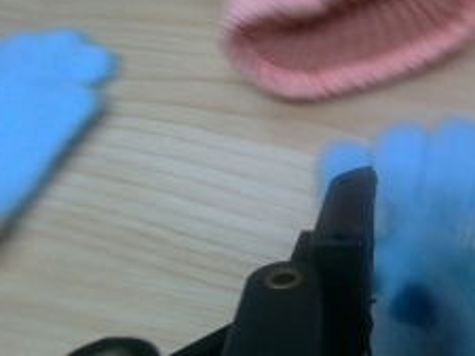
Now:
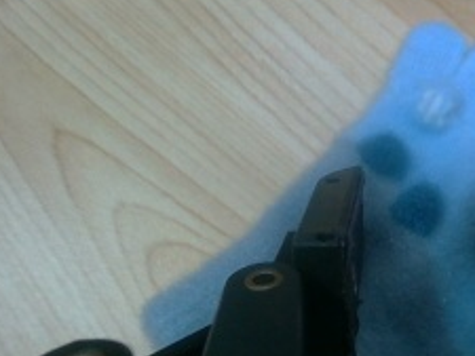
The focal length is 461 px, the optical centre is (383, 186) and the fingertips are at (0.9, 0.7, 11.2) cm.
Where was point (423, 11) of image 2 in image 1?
[317, 135]
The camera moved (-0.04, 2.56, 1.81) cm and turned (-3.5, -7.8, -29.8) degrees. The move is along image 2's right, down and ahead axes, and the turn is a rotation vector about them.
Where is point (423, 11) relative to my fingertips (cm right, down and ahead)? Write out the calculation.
In image 1: (317, 135)
Lens distortion: small
Corrected for the turn = (317, 135) rotated by (3.5, 7.8, 29.8) degrees = (418, 98)
Disparity in y = 98 − 11 = 87 px
Pixels from centre = 98 − 186 = -88 px
Depth = (focal length × move down − pixels from centre × move ahead) ÷ disparity = (461 × 2.56 − (-88) × 1.81) ÷ 87 = (1180.16 − (-159.28)) ÷ 87 = 1339.44 ÷ 87 = 15.4 cm
Right of the camera = (x − centre x) × depth ÷ focal length = (423 − 383) × 15.4 ÷ 461 = 1.3 cm
Down from the camera = (y − centre y) × depth ÷ focal length = (11 − 186) × 15.4 ÷ 461 = -5.8 cm
Offset = (right, down, depth) − fingertips = (1.3, -5.8, 15.4) − (0.9, 0.7, 11.2) = (0.4, -6.5, 4.2) cm
Is that point where the fingertips would close? no
